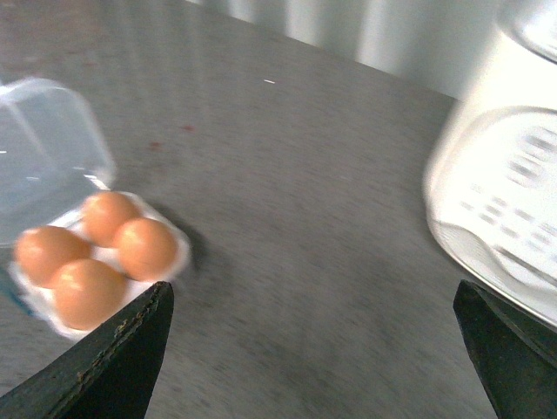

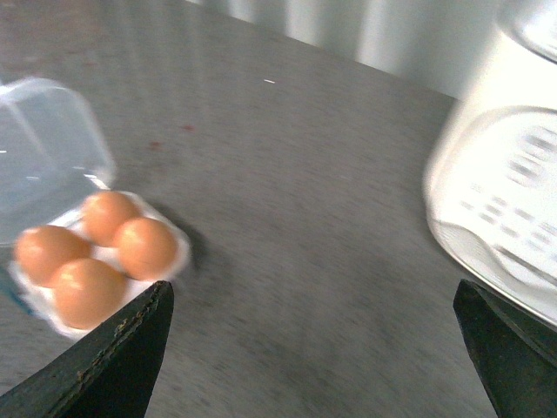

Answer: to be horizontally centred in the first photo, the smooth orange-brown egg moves right.
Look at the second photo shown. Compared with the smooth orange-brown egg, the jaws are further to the right in the image.
